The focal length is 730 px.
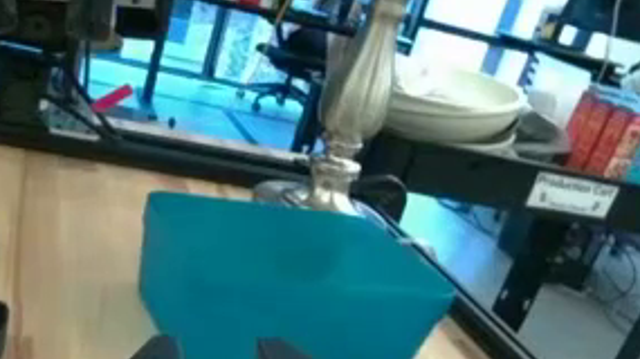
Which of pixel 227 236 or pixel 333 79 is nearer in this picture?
pixel 227 236

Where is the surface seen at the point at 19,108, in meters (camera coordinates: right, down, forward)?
(-0.295, -0.072, 0.691)

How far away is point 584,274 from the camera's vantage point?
11.712ft

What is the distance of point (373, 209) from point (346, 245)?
0.221m

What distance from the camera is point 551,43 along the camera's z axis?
4296mm

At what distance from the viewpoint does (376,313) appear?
1.492 feet

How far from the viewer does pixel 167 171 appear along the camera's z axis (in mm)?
752

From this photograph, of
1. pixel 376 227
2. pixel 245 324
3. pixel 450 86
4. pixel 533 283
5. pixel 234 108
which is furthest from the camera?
pixel 234 108

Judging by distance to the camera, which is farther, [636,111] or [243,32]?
[243,32]

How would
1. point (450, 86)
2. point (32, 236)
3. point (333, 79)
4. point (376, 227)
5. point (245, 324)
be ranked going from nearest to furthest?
point (245, 324), point (32, 236), point (376, 227), point (333, 79), point (450, 86)

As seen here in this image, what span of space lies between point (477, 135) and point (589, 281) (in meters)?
2.450

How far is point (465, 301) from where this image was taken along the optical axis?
61.8 cm

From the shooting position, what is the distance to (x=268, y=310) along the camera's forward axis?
0.419 m

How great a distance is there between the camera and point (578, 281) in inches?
139.48

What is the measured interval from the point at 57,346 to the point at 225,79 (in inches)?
184.60

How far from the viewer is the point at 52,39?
534mm

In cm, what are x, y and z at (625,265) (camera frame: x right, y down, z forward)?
(137.1, 41.1, 369.5)

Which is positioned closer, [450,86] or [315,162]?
[315,162]

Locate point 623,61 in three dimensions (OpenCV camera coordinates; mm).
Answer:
(1497, -581, 4183)

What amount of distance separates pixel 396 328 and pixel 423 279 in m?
0.056

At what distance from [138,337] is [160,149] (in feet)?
1.209

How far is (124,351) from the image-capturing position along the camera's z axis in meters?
0.411

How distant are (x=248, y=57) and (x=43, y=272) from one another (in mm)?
4697
